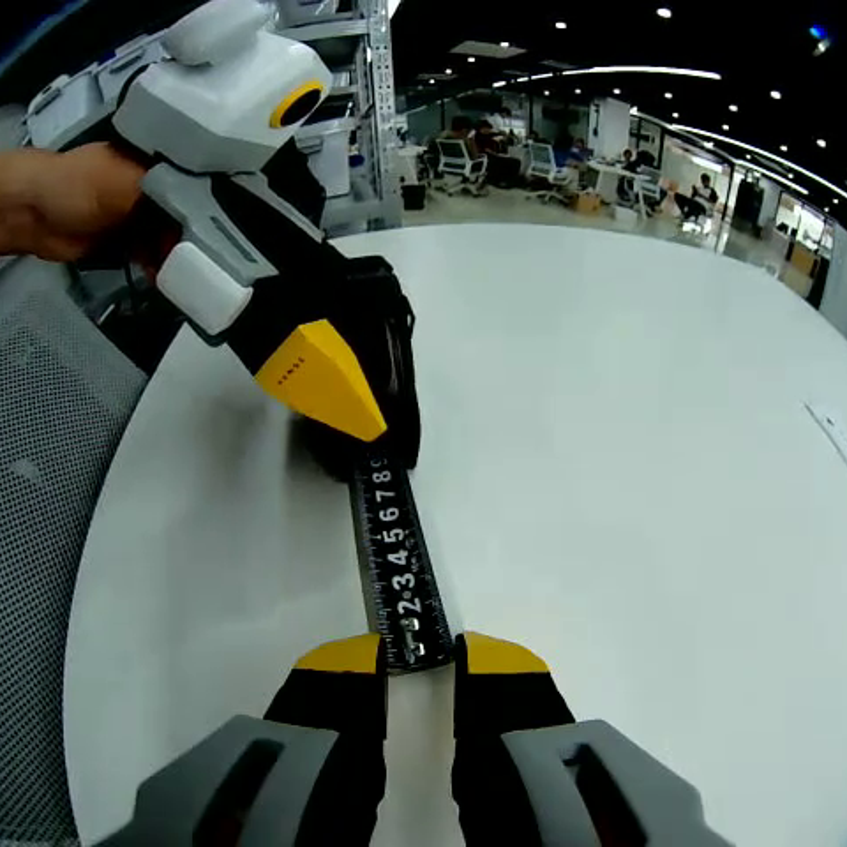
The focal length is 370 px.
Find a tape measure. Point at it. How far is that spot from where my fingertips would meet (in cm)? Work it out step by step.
Where the fingertips would meet: pixel (433, 620), depth ~ 12.5 cm
Tape measure: pixel (401, 586), depth ~ 12.2 cm
Ahead = object depth - fingertip depth = 12.2 - 12.5 = -0.3 cm
Right of the fingertips ~ -1.1 cm
Down from the fingertips ~ -1.5 cm
Distance = sqrt(ahead**2 + right**2 + down**2) = sqrt((-0.3)**2 + (-1.1)**2 + (-1.5)**2) = 1.9 cm
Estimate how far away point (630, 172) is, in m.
3.122
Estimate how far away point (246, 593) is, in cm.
14.0
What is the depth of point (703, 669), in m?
0.105
